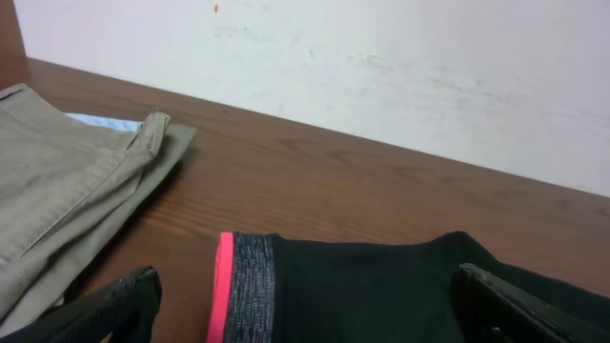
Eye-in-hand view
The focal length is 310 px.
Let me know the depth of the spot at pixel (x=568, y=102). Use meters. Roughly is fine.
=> roughly 0.56 meters
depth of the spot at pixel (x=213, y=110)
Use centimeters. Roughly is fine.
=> roughly 57 centimeters
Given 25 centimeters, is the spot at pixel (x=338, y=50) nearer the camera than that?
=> no
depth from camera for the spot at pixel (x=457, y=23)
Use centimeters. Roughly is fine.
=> roughly 51 centimeters
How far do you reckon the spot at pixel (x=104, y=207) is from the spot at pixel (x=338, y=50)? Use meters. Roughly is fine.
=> roughly 0.44 meters
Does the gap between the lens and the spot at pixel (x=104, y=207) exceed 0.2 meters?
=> yes
